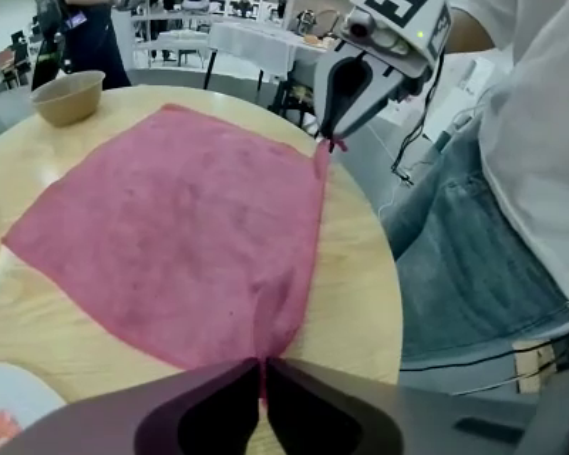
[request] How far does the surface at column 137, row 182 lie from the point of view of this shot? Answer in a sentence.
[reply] From the lens, the surface at column 137, row 182 is about 17.7cm away.
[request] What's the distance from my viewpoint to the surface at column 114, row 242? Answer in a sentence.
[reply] From the lens, the surface at column 114, row 242 is about 13.6cm away.
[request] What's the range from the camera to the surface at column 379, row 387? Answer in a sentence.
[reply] Judging by eye, the surface at column 379, row 387 is 6.3cm from the camera.
